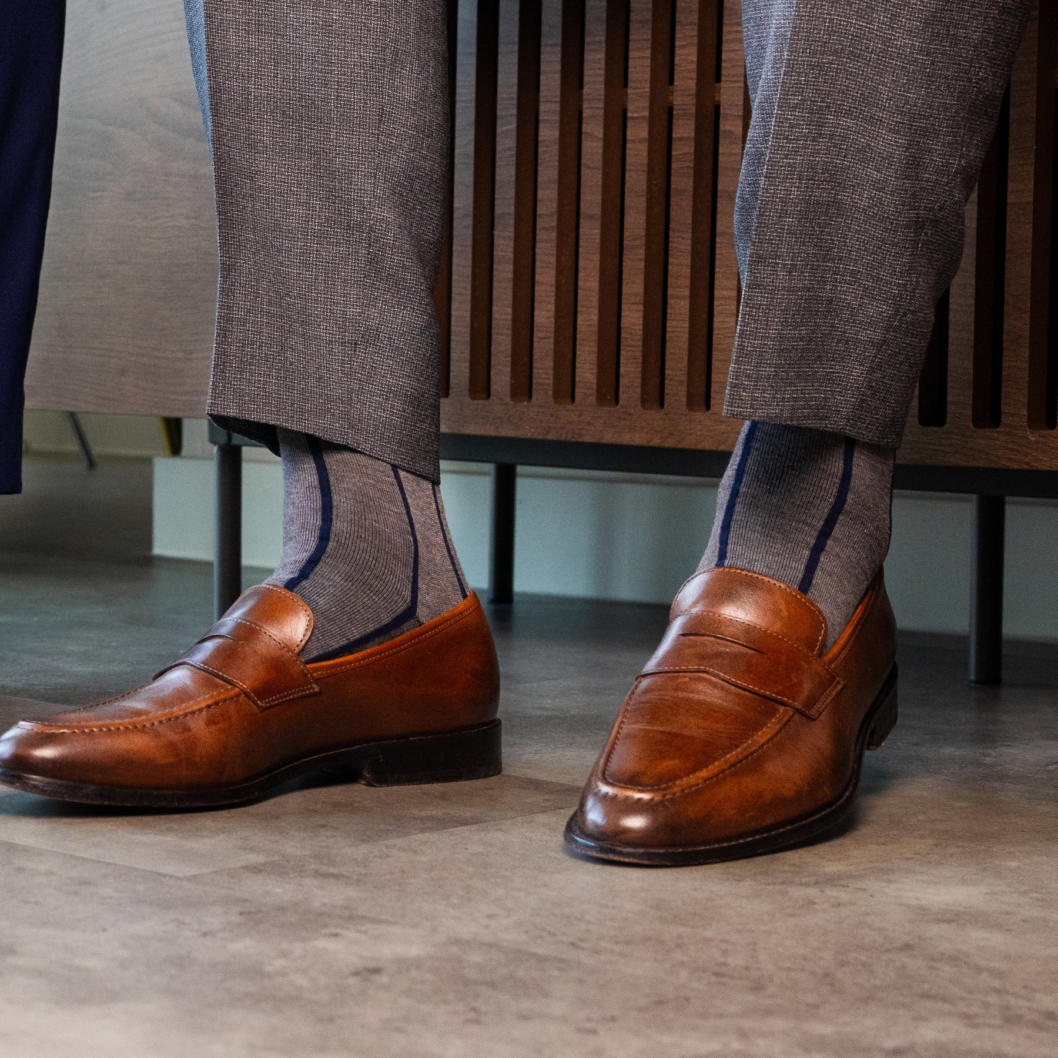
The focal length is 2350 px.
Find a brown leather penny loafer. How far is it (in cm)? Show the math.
Pixel: (740, 728)
Opposite edges: (598, 858), (883, 595)
Size in pixels = sqrt((883 - 598)**2 + (858 - 595)**2) = 388 px
Physical size ~ 20.5 cm
Distance = focal length * physical size / size in pixels = 2350 * 20.5 / 388 = 124.2 cm
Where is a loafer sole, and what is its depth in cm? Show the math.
Pixel: (774, 834)
Opposite edges: (584, 856), (895, 723)
Size in pixels = sqrt((895 - 584)**2 + (856 - 723)**2) = 338 px
Physical size ~ 17.5 cm
Distance = focal length * physical size / size in pixels = 2350 * 17.5 / 338 = 121.7 cm
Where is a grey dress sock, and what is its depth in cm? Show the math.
Pixel: (361, 546)
Opposite edges: (304, 434), (403, 630)
Size in pixels = sqrt((403 - 304)**2 + (630 - 434)**2) = 220 px
Physical size ~ 13.1 cm
Distance = focal length * physical size / size in pixels = 2350 * 13.1 / 220 = 139.9 cm
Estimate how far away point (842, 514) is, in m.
1.322
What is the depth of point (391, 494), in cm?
140.6
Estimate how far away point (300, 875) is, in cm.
115.6
